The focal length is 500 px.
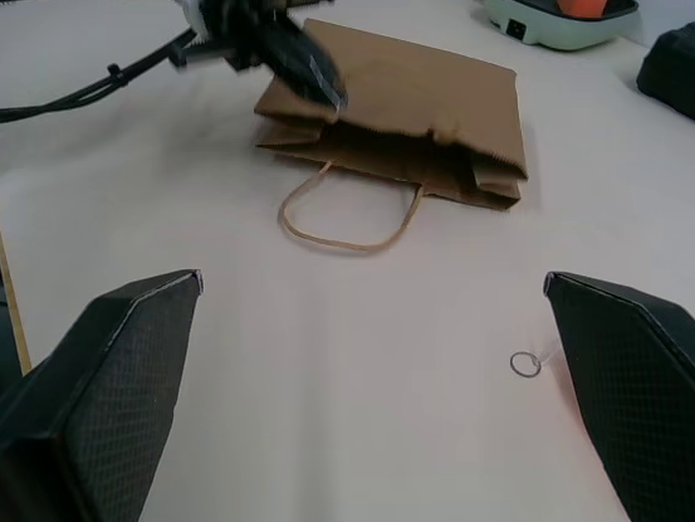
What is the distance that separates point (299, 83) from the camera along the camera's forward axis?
281mm

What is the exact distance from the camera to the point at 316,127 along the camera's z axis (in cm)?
35.7

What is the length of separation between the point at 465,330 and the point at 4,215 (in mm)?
287

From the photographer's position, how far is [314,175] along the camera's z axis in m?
0.36

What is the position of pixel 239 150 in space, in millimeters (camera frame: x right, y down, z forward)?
(-82, -84, 378)

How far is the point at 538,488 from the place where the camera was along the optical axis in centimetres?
21.0

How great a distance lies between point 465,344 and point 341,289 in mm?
75

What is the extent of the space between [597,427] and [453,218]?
27.2 cm

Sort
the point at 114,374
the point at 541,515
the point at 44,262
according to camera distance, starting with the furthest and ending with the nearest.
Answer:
the point at 44,262 → the point at 541,515 → the point at 114,374

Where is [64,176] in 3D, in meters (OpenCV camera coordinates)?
(-0.193, -0.058, 0.335)

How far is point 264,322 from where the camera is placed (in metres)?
0.26

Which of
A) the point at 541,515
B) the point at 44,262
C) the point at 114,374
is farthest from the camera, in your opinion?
the point at 44,262

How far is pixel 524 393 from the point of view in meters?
0.24

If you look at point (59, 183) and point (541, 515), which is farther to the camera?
point (59, 183)

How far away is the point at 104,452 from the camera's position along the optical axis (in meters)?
0.06

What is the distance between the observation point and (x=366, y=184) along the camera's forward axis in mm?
367

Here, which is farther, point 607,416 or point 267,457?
point 267,457

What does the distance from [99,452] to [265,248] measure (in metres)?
0.25

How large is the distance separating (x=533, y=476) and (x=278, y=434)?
0.11 m

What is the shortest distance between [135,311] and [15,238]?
276 mm

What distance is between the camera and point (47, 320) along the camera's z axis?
0.815 feet

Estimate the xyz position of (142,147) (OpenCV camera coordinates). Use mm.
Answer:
(-152, -84, 366)

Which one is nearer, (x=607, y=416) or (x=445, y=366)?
(x=607, y=416)
